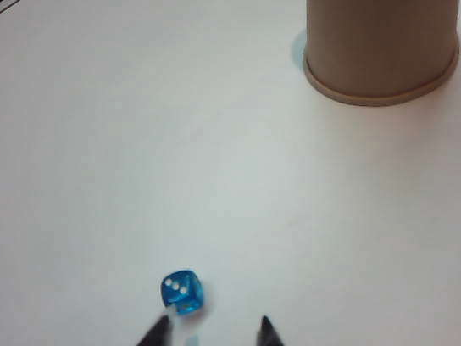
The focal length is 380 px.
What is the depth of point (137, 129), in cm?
20.0
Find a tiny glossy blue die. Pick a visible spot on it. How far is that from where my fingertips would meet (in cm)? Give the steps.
Where the fingertips would meet: at (213, 331), depth: about 9.5 cm
Tiny glossy blue die: at (182, 292), depth: about 12.9 cm
Ahead = object depth - fingertip depth = 12.9 - 9.5 = 3.4 cm
Right of the fingertips: about -1.4 cm
Down from the fingertips: about 0.1 cm
Distance = sqrt(ahead^2 + right^2 + down^2) = sqrt(3.4^2 + (-1.4)^2 + 0.1^2) = 3.7 cm
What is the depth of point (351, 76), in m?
0.169
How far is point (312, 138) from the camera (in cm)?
17.1
